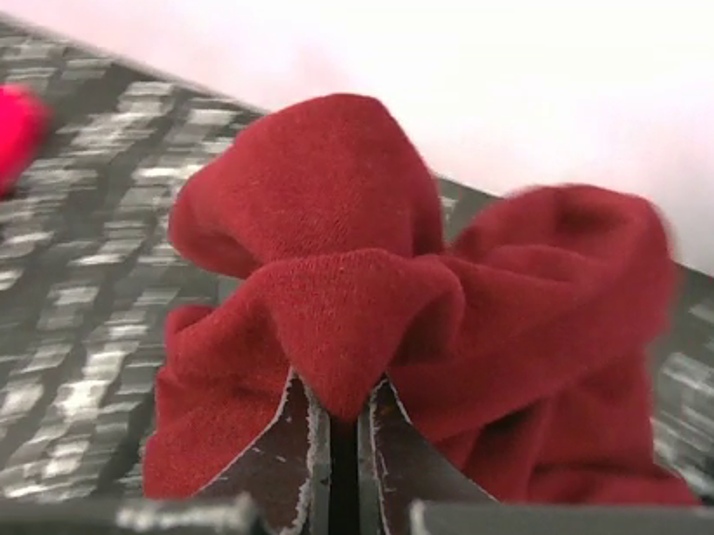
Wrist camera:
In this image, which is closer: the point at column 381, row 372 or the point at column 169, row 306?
the point at column 381, row 372
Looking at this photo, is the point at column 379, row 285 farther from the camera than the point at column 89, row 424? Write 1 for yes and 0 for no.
0
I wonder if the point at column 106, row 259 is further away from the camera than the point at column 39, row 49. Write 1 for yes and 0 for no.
0
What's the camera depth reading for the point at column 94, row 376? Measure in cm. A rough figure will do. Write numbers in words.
fifty-eight centimetres
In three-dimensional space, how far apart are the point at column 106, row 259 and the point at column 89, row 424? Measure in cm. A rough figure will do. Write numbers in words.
fifteen centimetres
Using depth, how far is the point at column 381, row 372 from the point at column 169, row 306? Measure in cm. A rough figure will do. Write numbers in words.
fifty centimetres
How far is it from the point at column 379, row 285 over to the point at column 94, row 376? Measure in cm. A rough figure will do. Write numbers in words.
fifty-two centimetres
